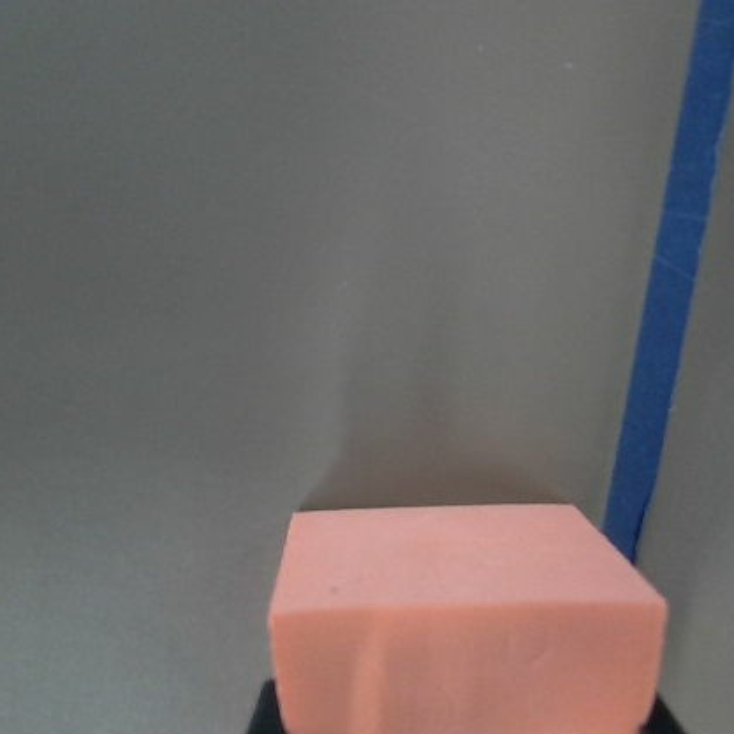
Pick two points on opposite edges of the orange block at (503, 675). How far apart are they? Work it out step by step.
Physical size ~ 6.0 cm
Edges: (277, 675), (657, 675)
Size in the image = 657 - 277 = 380 px
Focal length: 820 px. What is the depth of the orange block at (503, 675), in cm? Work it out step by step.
Depth = focal length * physical size / size in the image = 820 * 6.0 / 380 = 12.9 cm
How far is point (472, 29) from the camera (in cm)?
16.5
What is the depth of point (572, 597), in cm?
12.9
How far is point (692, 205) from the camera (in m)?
0.172
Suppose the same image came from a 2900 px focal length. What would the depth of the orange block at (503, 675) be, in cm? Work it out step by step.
Depth = focal length * physical size / size in the image = 2900 * 6.0 / 380 = 45.8 cm
